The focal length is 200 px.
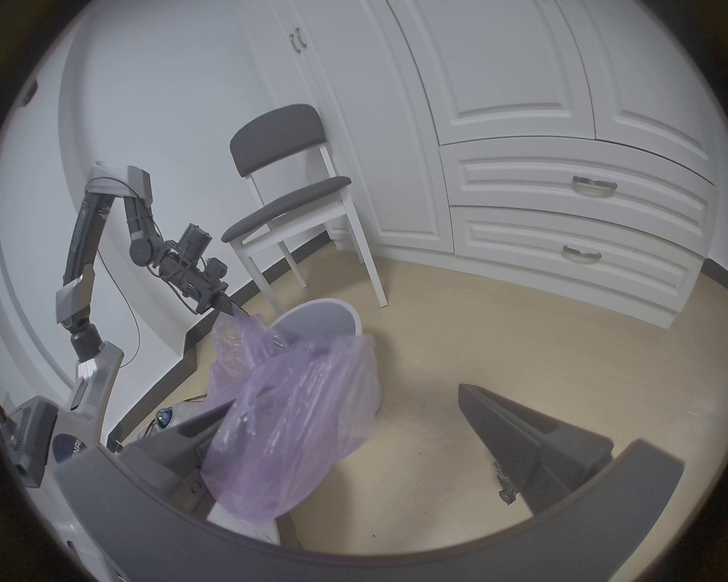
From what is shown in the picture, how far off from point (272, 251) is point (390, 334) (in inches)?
38.72

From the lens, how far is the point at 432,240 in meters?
0.70

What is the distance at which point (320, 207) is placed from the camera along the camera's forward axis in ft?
1.60

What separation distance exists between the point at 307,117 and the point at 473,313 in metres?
0.93

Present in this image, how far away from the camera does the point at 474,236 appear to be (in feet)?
1.85

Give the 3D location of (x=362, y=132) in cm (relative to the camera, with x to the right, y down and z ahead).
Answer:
(-0.5, -56.2, 57.6)

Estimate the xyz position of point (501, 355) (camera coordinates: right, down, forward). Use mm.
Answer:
(338, 158, 410)

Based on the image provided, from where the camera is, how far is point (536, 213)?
0.38 m

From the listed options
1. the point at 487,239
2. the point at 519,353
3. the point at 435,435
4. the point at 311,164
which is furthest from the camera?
the point at 311,164

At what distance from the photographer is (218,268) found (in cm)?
34.4

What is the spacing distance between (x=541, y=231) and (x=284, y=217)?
0.69 m

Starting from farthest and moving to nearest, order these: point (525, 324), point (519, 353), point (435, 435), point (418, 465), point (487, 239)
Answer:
1. point (487, 239)
2. point (525, 324)
3. point (519, 353)
4. point (435, 435)
5. point (418, 465)

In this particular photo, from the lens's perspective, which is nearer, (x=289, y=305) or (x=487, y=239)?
(x=487, y=239)

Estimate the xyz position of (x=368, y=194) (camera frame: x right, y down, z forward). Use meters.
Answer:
(0.021, -0.402, 0.764)

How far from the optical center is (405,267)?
0.85 metres

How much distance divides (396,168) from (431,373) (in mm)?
640

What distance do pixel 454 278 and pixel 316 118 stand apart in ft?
2.70

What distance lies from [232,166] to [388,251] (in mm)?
1020

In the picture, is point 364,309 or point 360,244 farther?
point 364,309

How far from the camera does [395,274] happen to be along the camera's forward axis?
2.745 ft

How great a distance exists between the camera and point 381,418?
1.308 feet

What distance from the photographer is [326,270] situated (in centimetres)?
108.9

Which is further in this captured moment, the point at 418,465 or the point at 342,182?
the point at 342,182
